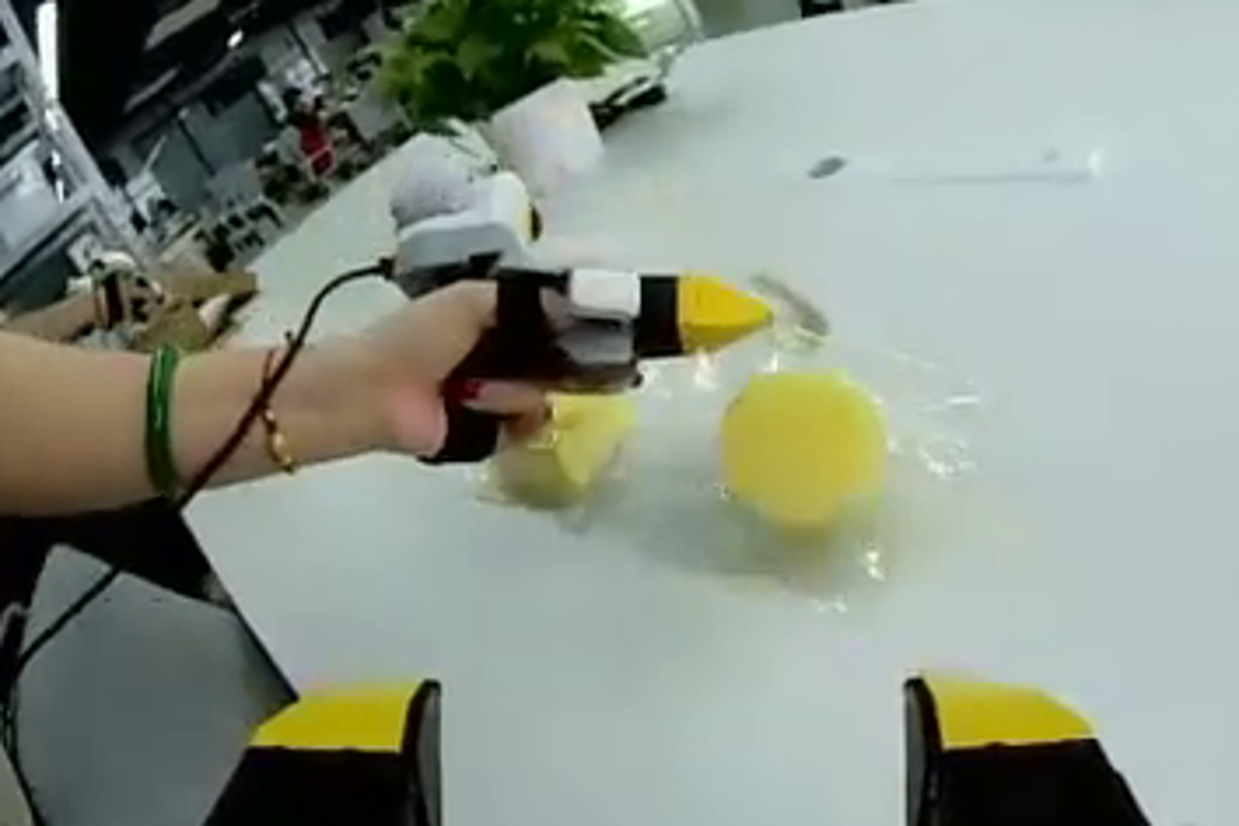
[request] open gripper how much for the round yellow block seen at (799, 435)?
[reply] 72mm
